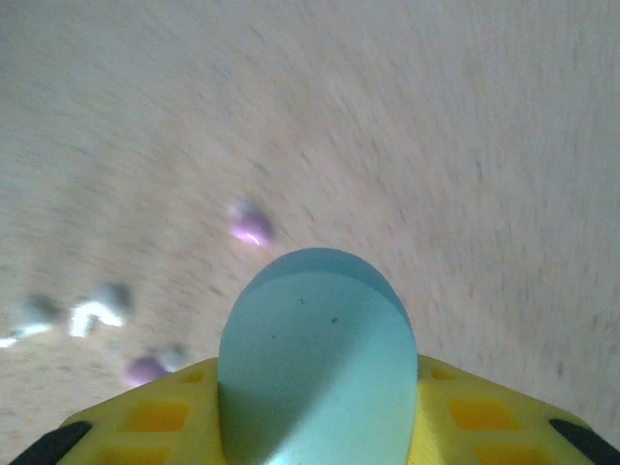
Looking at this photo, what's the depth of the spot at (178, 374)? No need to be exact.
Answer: 3 in.
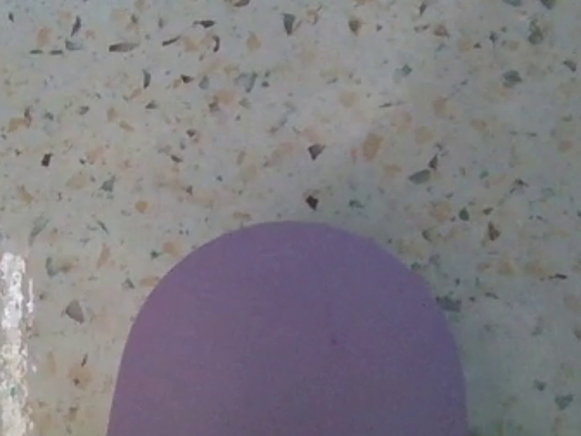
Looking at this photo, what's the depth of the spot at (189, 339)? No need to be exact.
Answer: 3 in.
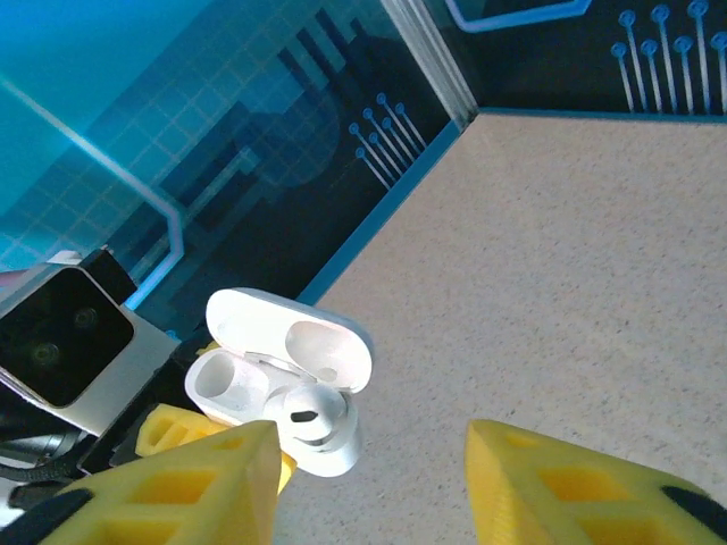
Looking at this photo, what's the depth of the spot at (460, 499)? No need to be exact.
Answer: 17 in.
